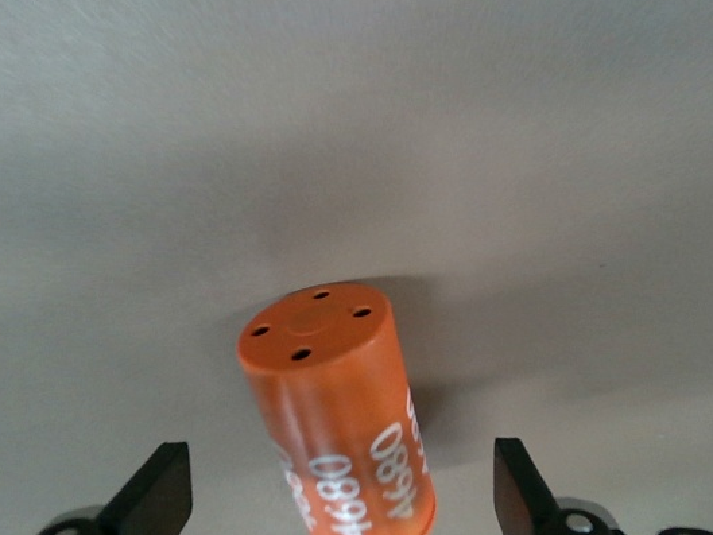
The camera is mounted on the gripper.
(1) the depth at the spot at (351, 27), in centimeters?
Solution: ~13.4 cm
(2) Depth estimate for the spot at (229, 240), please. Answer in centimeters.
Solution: ~16.0 cm
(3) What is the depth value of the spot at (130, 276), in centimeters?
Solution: ~16.6 cm
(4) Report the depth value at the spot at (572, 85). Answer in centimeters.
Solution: ~13.9 cm
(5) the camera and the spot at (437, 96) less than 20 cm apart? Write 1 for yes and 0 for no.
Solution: 1
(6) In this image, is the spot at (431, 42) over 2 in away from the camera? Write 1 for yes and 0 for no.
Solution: 1
